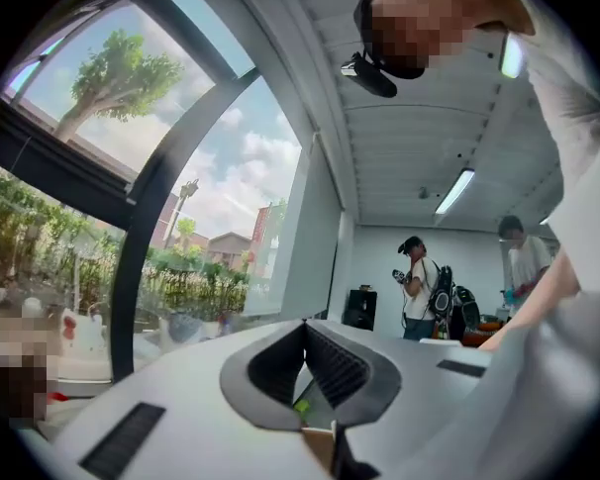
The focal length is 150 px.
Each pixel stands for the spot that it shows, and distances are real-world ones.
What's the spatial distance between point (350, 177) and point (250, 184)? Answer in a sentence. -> The real-world distance between point (350, 177) and point (250, 184) is approximately 2.1 m.
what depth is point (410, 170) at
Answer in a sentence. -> The estimated depth of point (410, 170) from the camera is 2.0 m.
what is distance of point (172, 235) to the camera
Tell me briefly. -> The z-distance from the camera to point (172, 235) is 0.4 m.
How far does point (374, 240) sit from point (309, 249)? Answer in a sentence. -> A straight line from point (309, 249) to point (374, 240) would be 2.8 m long.
